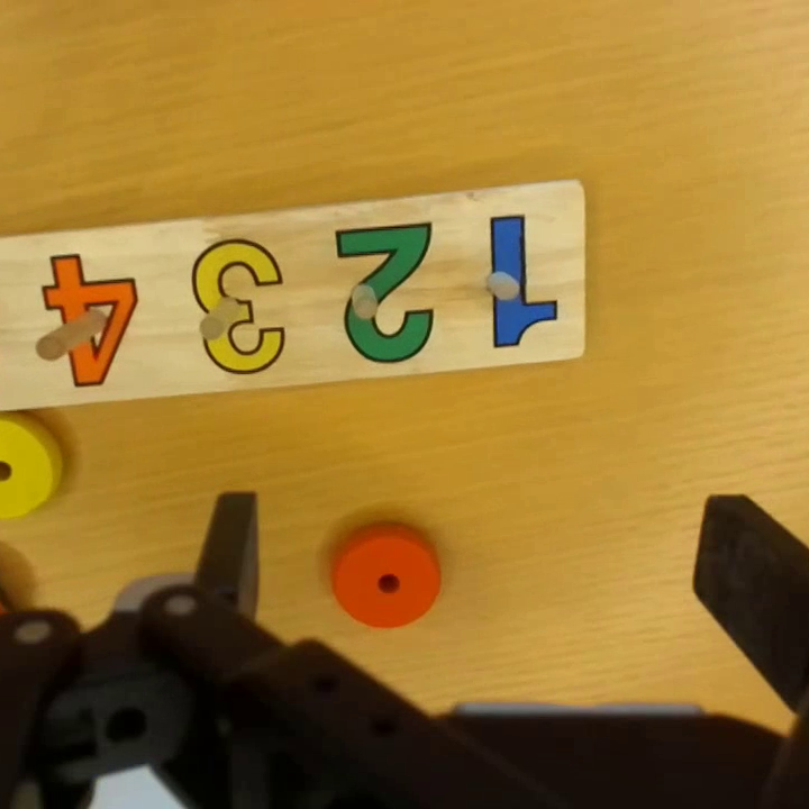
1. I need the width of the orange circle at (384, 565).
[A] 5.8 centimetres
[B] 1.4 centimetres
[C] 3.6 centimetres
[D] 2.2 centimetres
C
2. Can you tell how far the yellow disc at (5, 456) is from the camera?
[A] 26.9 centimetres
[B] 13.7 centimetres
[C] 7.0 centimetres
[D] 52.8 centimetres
A
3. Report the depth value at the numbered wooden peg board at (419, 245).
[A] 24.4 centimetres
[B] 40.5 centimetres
A
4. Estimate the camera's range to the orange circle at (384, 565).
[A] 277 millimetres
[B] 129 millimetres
A
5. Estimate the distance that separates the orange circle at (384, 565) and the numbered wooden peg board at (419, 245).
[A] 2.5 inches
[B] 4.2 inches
B
